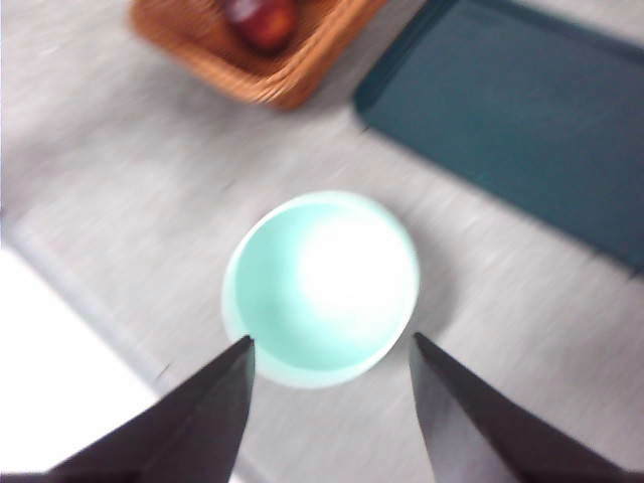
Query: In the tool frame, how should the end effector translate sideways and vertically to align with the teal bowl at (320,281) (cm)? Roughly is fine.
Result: 1 to the left, 8 down
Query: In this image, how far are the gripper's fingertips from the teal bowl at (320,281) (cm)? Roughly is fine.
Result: 22
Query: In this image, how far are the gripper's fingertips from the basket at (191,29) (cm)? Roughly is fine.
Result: 41
